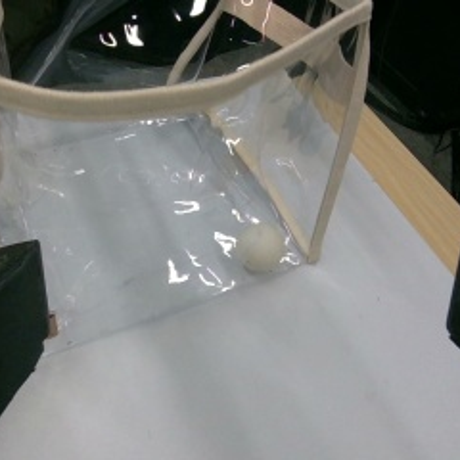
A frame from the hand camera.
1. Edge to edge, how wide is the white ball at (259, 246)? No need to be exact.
4 cm
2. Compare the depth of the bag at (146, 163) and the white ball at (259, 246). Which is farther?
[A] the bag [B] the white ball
A
